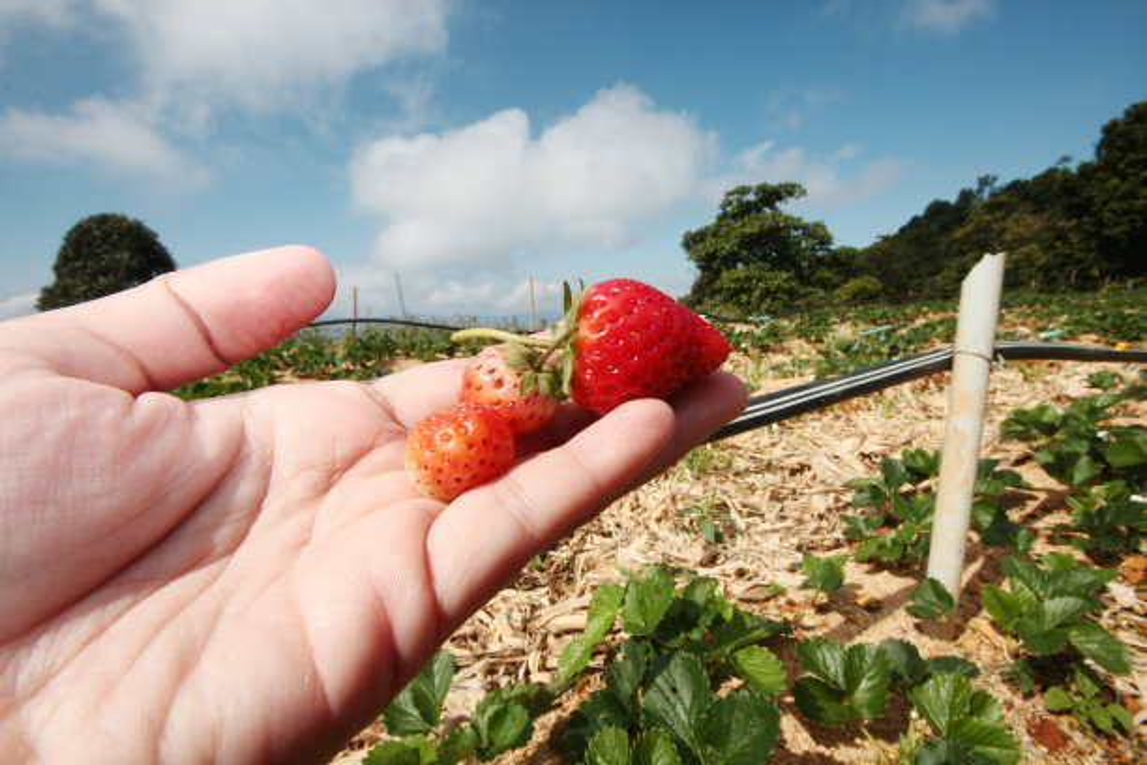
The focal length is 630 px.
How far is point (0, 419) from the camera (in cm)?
47.2
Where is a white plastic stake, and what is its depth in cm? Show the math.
Location: (966, 422)
Endpoints: (943, 584), (988, 257)
Apparent span = √((988 - 943)² + (584 - 257)²) = 330 px
Real span ≈ 38.6 cm
Distance = focal length · real span / apparent span = 630 · 38.6 / 330 = 73.7 cm
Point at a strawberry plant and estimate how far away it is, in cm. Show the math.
Location: (919, 509)
Endpoints: (842, 516), (1024, 484)
Apparent span = √((1024 - 842)² + (516 - 484)²) = 185 px
Real span ≈ 25.9 cm
Distance = focal length · real span / apparent span = 630 · 25.9 / 185 = 88.2 cm
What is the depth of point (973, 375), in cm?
72.3
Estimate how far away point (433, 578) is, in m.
0.48
